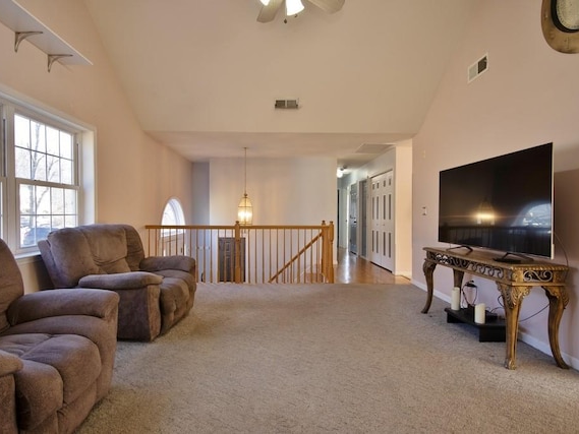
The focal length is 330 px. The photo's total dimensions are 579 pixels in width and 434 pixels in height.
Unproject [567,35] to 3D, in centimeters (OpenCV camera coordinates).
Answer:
(199, -131, 246)

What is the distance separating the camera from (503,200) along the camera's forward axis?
2.71m

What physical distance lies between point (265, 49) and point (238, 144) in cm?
206

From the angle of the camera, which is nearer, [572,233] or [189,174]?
[572,233]

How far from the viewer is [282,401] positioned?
191 cm

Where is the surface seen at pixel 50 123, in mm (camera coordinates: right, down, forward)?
(-2211, -865, 3006)

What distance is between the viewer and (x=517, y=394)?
205 centimetres

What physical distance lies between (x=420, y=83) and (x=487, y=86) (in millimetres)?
1026

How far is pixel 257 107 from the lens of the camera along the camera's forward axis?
448 cm

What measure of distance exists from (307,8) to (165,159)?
3.59m

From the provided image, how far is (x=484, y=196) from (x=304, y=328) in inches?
77.7

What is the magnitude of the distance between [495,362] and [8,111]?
4124 mm

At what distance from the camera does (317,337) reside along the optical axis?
9.53ft

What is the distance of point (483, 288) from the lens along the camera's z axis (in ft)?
11.3

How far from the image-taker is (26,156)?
2761 millimetres

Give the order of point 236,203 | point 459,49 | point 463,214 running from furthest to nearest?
point 236,203 → point 459,49 → point 463,214

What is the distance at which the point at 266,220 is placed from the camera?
7424mm

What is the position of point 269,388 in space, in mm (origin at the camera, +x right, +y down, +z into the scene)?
(-128, 1060, 2052)

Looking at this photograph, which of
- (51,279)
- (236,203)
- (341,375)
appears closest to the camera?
(341,375)

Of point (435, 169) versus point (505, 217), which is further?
point (435, 169)

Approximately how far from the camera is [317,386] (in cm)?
209

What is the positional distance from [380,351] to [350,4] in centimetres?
337

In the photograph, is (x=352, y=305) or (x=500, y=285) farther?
(x=352, y=305)
